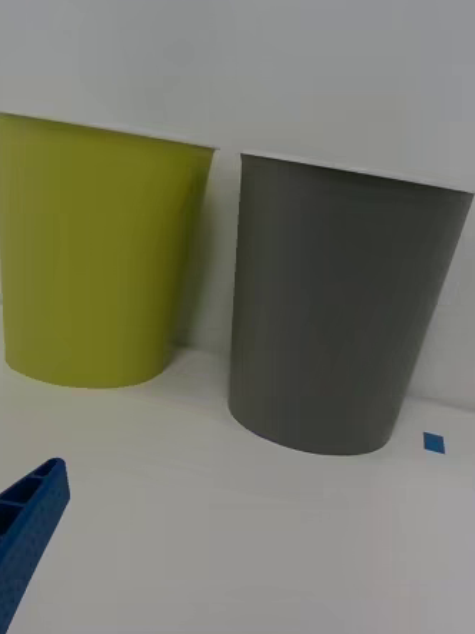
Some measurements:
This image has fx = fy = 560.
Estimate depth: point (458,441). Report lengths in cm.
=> Its depth is about 52.9cm.
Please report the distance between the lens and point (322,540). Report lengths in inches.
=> Looks like 14.1in.
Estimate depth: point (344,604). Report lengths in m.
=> I'd say 0.306m.
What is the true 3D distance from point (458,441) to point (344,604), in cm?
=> That's roughly 27.3cm.
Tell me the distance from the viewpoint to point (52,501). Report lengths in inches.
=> Point (52,501) sits about 5.8in away.
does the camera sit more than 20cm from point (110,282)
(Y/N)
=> Y
